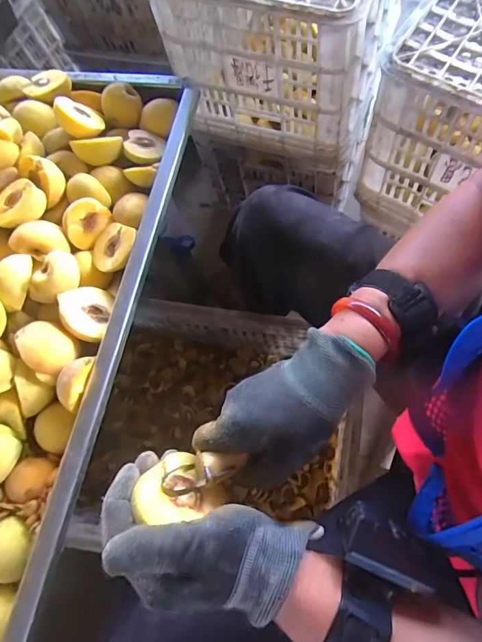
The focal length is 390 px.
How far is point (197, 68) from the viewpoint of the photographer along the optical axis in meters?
0.651

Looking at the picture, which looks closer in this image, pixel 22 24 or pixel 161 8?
pixel 161 8

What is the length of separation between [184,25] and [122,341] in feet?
1.646

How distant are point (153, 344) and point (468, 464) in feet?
2.061

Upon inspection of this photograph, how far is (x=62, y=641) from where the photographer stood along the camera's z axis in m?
0.956

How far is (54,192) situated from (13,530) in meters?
0.396

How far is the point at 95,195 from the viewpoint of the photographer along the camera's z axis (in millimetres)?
545

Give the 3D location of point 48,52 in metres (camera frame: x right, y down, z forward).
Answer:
(-0.527, -0.766, 1.117)

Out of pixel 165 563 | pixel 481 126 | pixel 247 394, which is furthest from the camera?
pixel 481 126

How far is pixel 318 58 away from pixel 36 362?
55.8 centimetres

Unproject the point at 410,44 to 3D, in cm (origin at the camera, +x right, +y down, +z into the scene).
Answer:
(22.0, -35.8, 44.3)

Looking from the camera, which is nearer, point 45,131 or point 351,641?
point 351,641

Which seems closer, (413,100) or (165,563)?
(165,563)

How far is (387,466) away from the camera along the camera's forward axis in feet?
2.477

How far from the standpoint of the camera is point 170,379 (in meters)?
0.796

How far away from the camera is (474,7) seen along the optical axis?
0.443 metres

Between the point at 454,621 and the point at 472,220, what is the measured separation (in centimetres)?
28.7

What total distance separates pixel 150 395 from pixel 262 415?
0.541 metres

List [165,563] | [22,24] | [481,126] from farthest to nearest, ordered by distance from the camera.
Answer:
[22,24] > [481,126] > [165,563]

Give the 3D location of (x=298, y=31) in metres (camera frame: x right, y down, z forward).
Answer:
(0.085, -0.417, 0.513)

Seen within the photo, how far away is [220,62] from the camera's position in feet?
2.046

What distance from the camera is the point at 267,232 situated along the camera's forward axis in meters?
0.448

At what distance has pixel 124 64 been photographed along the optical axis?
2.990 feet
